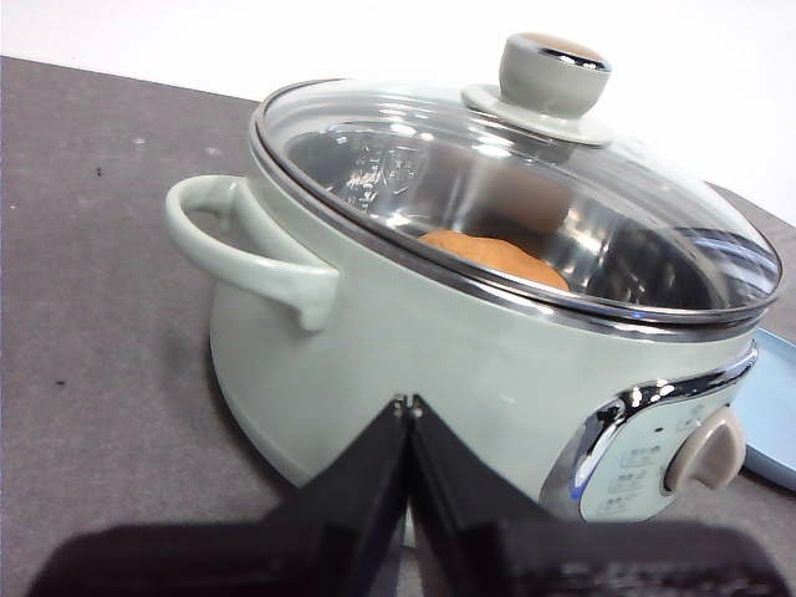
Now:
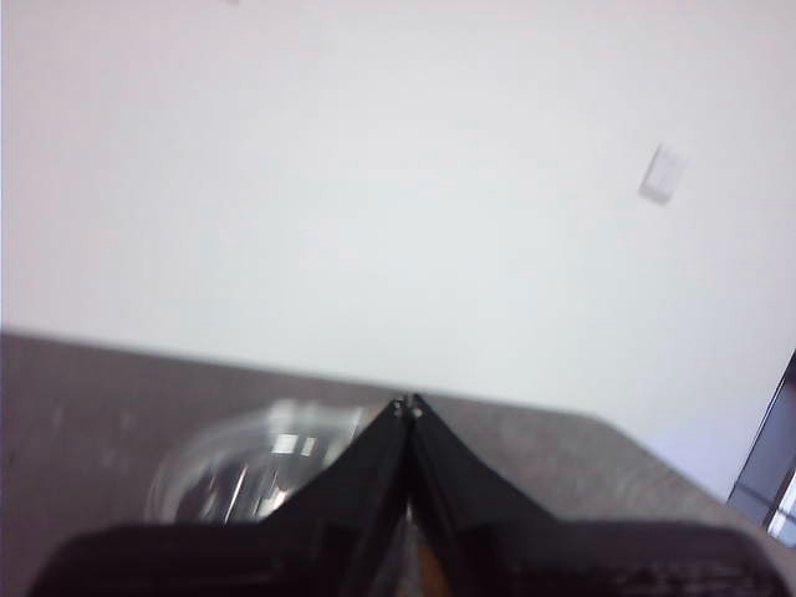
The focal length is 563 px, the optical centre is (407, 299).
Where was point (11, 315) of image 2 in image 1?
[70, 48]
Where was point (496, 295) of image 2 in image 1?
[618, 20]
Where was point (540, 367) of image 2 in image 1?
[661, 117]
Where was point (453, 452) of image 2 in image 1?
on the gripper
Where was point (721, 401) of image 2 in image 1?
out of view
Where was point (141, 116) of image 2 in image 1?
out of view
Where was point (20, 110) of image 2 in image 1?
out of view
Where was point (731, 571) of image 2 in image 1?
on the gripper
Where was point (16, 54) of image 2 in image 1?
out of view
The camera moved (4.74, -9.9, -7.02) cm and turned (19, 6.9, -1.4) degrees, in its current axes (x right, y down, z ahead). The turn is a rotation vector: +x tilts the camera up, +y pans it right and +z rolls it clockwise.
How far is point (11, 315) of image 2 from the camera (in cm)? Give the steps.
Same point in image 1: (70, 48)
Lens distortion: small
Corrected for the turn = (70, 48) rotated by (-19, -6.9, 1.4) degrees = (11, 230)
Parallax in y = 230 - 315 = -85 px
Pixels from centre = 230 - 299 = -69 px
Depth = (focal length * move down - pixels from centre * move ahead) / parallax = (563 * (-9.9) - (-69) * (-7.02)) / (-85) = (-5573.7 - 484.38) / (-85) = -6058.08 / (-85) = 71.3 cm
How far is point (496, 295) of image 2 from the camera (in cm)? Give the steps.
Same point in image 1: (618, 20)
Lens distortion: small
Corrected for the turn = (618, 20) rotated by (-19, -6.9, 1.4) degrees = (531, 236)
Parallax in y = 236 - 295 = -59 px
Pixels from centre = 236 - 299 = -63 px
Depth = (focal length * move down - pixels from centre * move ahead) / parallax = (563 * (-9.9) - (-63) * (-7.02)) / (-59) = (-5573.7 - 442.26) / (-59) = -6015.96 / (-59) = 102.0 cm
